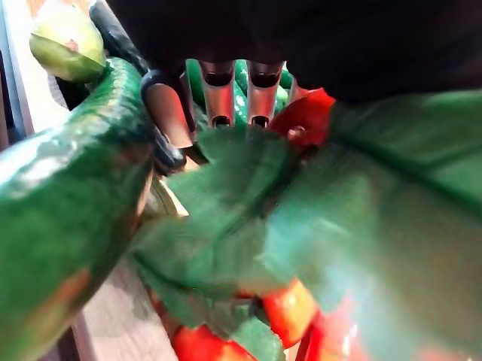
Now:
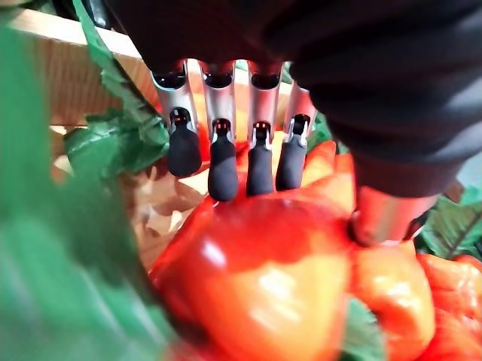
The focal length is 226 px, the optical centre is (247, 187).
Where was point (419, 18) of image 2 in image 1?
on the gripper
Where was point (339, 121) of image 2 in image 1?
on the gripper
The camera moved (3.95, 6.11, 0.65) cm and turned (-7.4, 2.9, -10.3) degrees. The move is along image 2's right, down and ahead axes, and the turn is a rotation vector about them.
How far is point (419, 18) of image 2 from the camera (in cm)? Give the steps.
Same point in image 1: it moves with the camera, so can't triangulate
Depth ≈ 3.6 cm
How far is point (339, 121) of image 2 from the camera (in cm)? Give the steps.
Same point in image 1: it moves with the camera, so can't triangulate
Depth ≈ 5.4 cm
